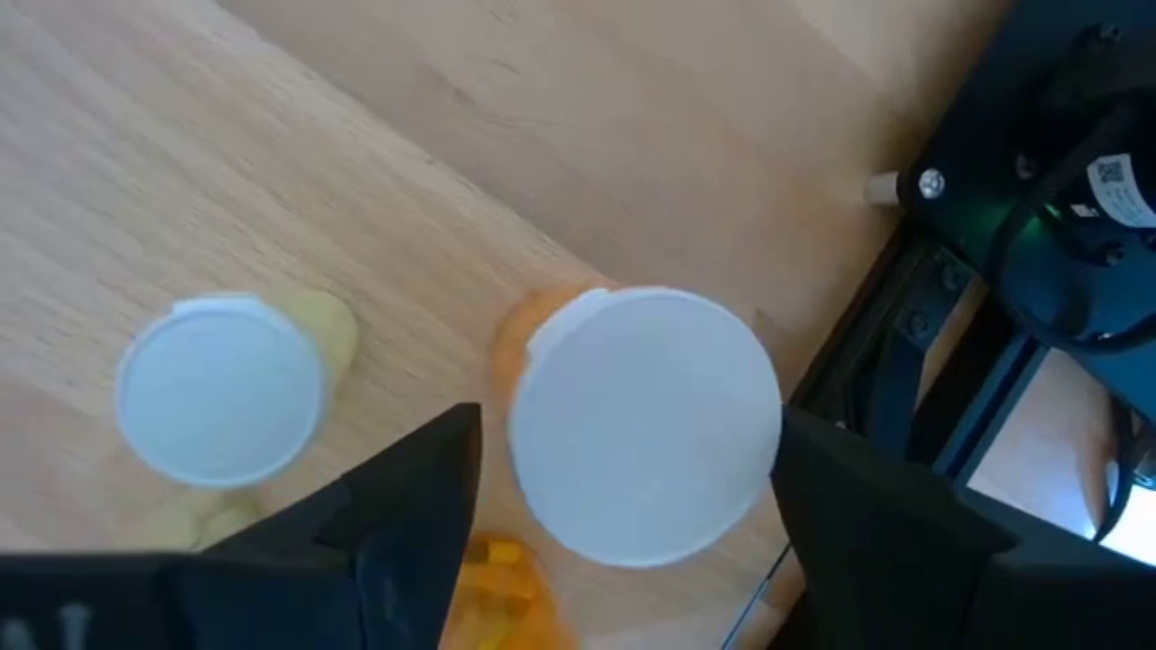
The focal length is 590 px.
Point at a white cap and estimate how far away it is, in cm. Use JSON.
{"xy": [647, 405], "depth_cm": 9.2}
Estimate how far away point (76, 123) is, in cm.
12.7
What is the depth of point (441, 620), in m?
0.083
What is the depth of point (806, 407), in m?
0.226
